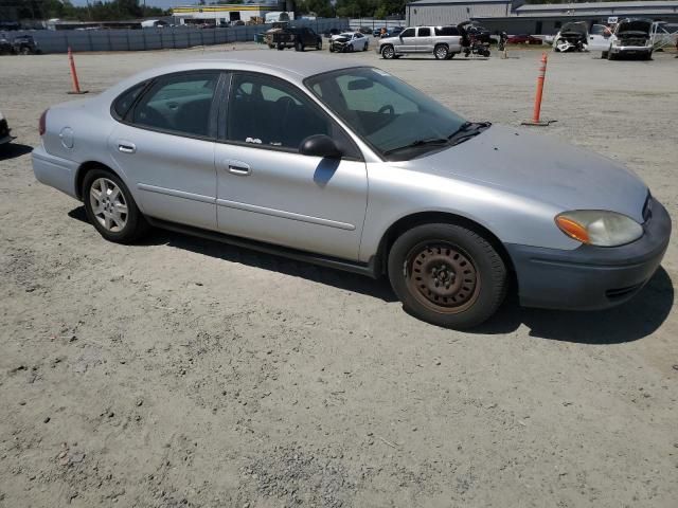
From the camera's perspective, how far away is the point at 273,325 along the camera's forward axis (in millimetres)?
3678

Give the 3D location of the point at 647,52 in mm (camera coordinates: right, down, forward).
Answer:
(14955, -9774, 27250)

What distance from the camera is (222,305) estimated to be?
3939 mm

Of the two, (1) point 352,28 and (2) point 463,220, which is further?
(1) point 352,28

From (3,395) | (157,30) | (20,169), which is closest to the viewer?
(3,395)

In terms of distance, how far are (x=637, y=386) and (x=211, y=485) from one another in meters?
2.25

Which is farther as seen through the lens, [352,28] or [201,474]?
[352,28]

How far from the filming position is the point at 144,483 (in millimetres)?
2451

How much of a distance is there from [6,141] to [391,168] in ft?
23.2

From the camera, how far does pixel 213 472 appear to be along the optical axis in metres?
2.50

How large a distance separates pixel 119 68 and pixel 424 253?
25.2 meters

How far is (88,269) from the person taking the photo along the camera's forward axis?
4492 millimetres

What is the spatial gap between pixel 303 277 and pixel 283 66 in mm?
1569

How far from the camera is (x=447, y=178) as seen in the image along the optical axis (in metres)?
3.37

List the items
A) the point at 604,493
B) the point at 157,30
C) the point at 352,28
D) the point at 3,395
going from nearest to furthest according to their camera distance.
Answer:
the point at 604,493 < the point at 3,395 < the point at 157,30 < the point at 352,28

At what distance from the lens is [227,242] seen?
171 inches

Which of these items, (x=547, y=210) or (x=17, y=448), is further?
(x=547, y=210)

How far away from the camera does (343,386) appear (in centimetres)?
307

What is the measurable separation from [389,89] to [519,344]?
225cm

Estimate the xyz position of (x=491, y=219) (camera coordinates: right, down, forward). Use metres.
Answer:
(0.87, -0.20, 3.21)

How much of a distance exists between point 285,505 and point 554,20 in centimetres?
6676

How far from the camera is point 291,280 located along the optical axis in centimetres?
429

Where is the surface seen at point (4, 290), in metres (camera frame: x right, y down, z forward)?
(-2.46, 0.27, 4.15)
